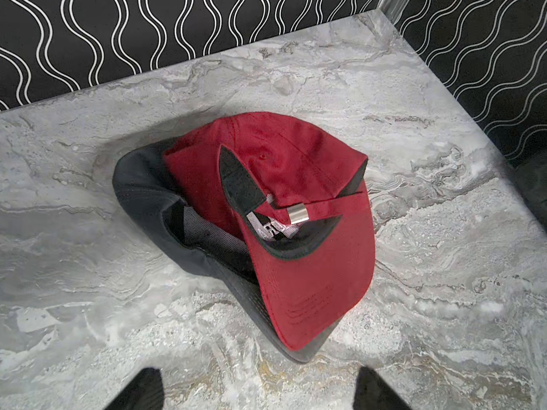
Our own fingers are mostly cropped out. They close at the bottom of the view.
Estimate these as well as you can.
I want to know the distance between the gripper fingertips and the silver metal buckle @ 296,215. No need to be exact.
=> approximately 0.22 m
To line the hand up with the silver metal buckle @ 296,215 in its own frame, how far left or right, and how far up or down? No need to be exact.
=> 0.04 m right, 0.04 m down
